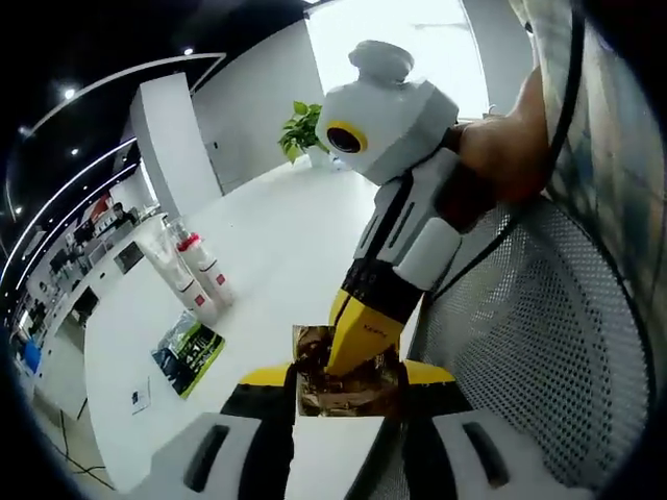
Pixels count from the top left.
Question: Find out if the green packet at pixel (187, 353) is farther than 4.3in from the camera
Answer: Yes.

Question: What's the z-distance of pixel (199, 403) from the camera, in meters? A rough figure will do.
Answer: 0.19m, roughly.

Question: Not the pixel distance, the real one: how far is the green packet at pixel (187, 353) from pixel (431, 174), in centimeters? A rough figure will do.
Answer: roughly 38cm

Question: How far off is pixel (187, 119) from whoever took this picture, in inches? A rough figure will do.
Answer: 70in or so.

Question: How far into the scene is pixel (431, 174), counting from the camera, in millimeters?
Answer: Pixel (431, 174) sits about 94mm away.

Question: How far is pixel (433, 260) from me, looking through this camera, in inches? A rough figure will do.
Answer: Close to 3in.

